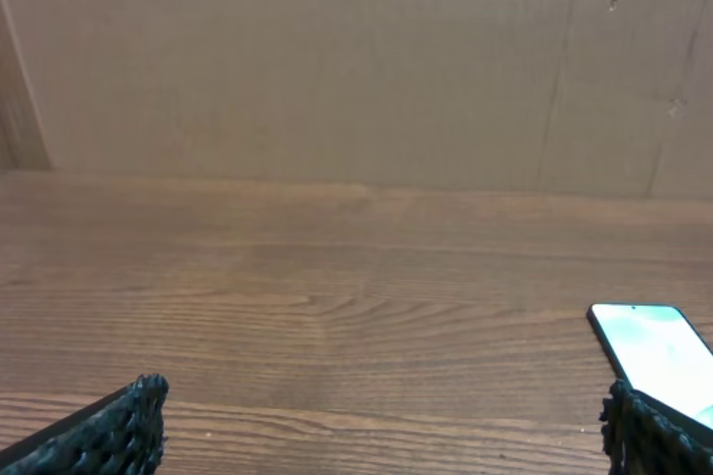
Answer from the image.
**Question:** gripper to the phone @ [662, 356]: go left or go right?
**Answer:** Right.

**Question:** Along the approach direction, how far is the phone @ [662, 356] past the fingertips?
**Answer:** 7.7 in.

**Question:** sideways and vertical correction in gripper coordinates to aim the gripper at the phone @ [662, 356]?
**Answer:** 7.8 in right; 5.9 in down.

